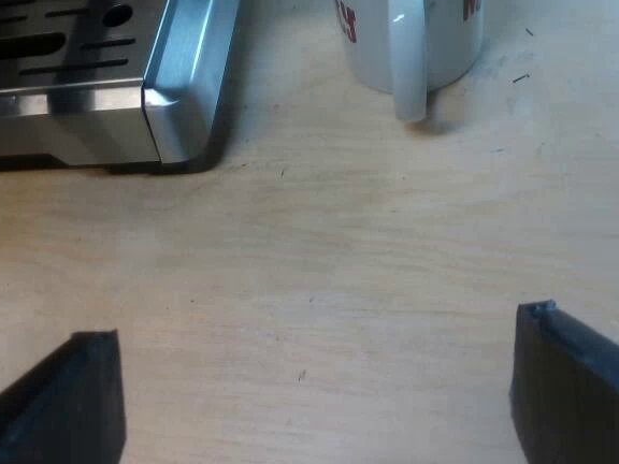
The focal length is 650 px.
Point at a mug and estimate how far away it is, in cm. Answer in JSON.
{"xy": [411, 13], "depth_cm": 29.6}
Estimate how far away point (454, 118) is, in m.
0.357
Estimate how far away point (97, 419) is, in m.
0.098
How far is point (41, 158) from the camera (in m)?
0.408
